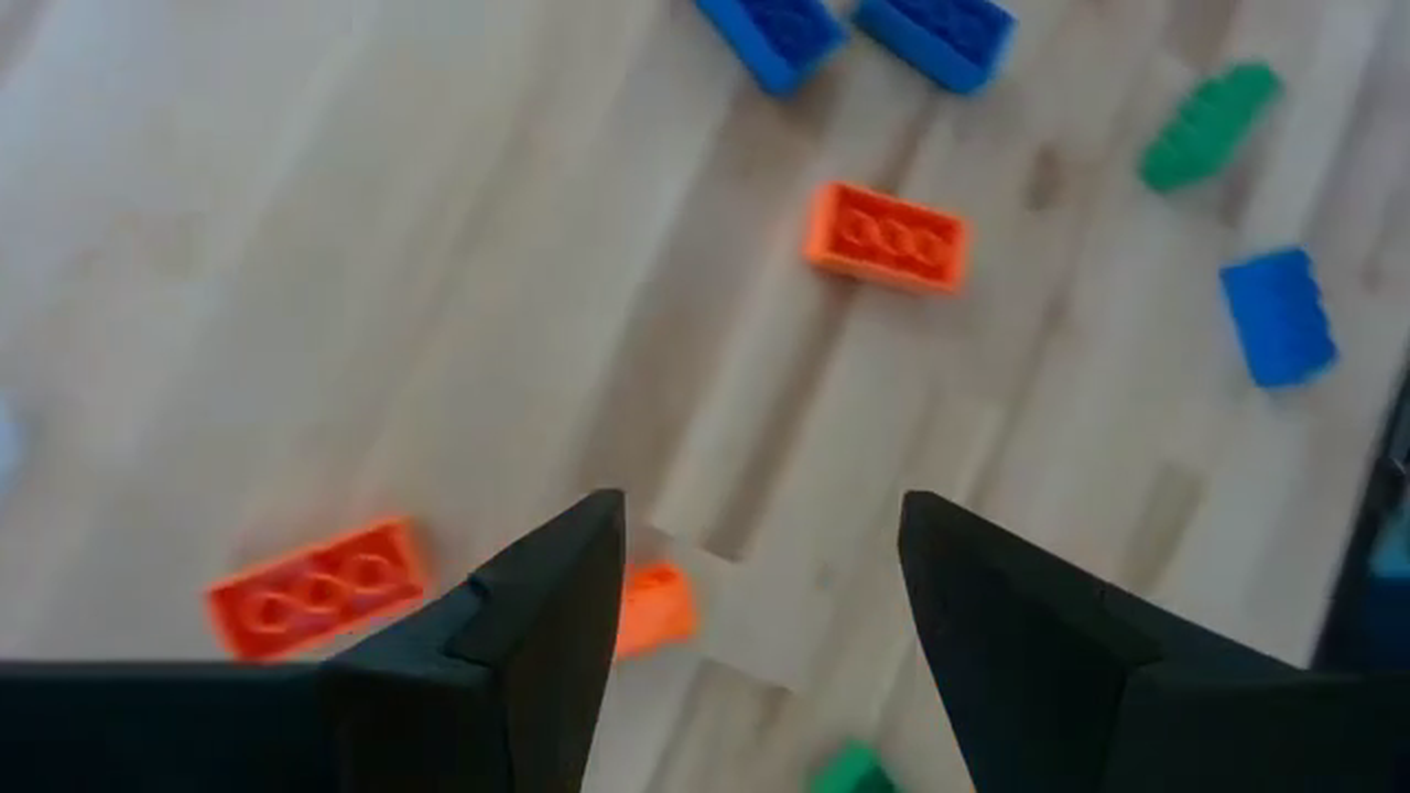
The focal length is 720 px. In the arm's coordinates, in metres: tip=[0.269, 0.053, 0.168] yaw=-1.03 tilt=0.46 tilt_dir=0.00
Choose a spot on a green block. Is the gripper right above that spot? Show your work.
Green block: at (1210, 126)
Spot straight below the gripper: (625, 471)
Error right in the picture ≈ 0.268 m
Error up in the picture ≈ 0.156 m
Picture right, in the arm's axes = (cos(yaw), sin(yaw)) = (cos(-1.03), sin(-1.03)) = (0.515, -0.857)
Picture up, in the arm's axes = (-sin(yaw), cos(yaw)) = (0.857, 0.515)
Move = error right × picture right + error up × picture up = 0.268 × (0.515, -0.857) + 0.156 × (0.857, 0.515) = (0.272, -0.149) m
Target = tip + move = (0.269, 0.053) + (0.272, -0.149) = (0.541, -0.096) m
Distance to move = √(0.272² + (-0.149)²) = 0.310 m
Lined up (within 0.02 m)? 0.310 ≥ 0.02, so no
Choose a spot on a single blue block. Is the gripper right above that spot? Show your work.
Single blue block: at (1276, 316)
Spot straight below the gripper: (625, 471)
Error right in the picture ≈ 0.318 m
Error up in the picture ≈ 0.071 m
Picture right, in the arm's axes = (cos(yaw), sin(yaw)) = (cos(-1.03), sin(-1.03)) = (0.515, -0.857)
Picture up, in the arm's axes = (-sin(yaw), cos(yaw)) = (0.857, 0.515)
Move = error right × picture right + error up × picture up = 0.318 × (0.515, -0.857) + 0.071 × (0.857, 0.515) = (0.225, -0.236) m
Target = tip + move = (0.269, 0.053) + (0.225, -0.236) = (0.494, -0.183) m
Distance to move = √(0.225² + (-0.236)²) = 0.326 m
Lined up (within 0.02 m)? 0.326 ≥ 0.02, so no
